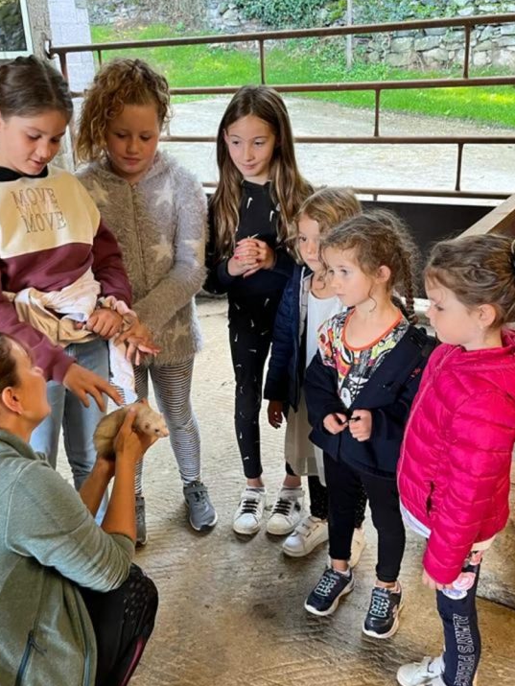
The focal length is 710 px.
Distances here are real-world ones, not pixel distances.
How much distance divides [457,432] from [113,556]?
65 centimetres

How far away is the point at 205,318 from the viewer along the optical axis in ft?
13.9

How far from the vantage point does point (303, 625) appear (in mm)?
1810

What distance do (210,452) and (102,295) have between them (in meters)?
1.14

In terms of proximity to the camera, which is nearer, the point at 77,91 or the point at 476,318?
the point at 476,318

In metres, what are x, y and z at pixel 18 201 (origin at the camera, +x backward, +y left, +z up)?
(-1.55, 0.52, 0.31)

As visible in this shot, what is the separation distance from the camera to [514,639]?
5.71 ft

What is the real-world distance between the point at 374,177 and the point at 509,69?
257 inches

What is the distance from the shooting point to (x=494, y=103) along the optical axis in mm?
11320

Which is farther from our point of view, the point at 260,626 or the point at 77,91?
the point at 77,91

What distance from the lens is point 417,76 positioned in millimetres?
12511

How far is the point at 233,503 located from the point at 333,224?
1.10 m

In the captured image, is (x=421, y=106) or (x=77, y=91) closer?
(x=77, y=91)

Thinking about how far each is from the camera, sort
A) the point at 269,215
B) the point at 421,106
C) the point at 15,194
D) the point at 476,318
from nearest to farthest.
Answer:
the point at 476,318, the point at 15,194, the point at 269,215, the point at 421,106

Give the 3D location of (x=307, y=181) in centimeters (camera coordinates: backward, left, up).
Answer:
(-203, -14, 45)

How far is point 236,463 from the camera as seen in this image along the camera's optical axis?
2638 mm

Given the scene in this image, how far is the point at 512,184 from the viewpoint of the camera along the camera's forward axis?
22.3ft

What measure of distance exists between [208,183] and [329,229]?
3.21m

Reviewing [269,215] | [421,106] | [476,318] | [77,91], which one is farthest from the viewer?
[421,106]

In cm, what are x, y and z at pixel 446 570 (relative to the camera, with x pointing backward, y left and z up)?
(-136, -36, -43)

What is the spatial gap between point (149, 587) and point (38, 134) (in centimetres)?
98

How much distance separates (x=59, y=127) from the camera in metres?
1.58

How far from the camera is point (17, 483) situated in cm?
105
